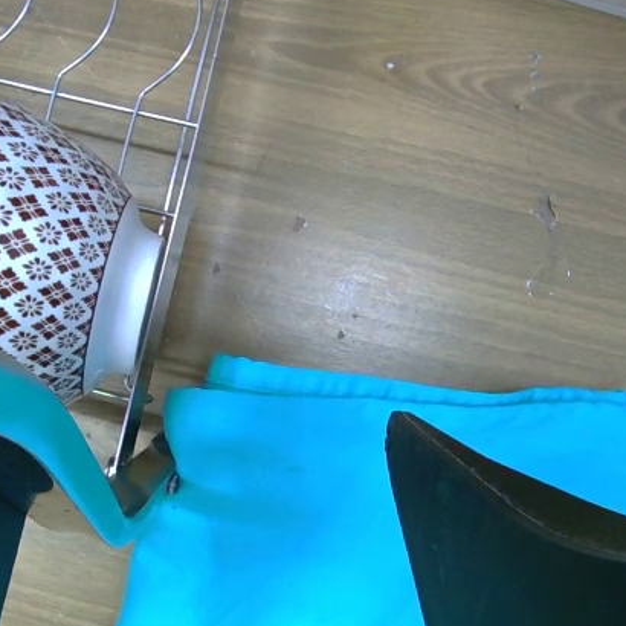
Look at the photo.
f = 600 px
As a diptych made by cutting this image in two, which panel omits the cup, left or right? Format: JSON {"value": "right"}
Suppose the cup is slid to the left in the camera's view while the gripper stays still. Relative to the gripper, is the cup moving toward it or away from it? Format: JSON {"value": "away from it"}
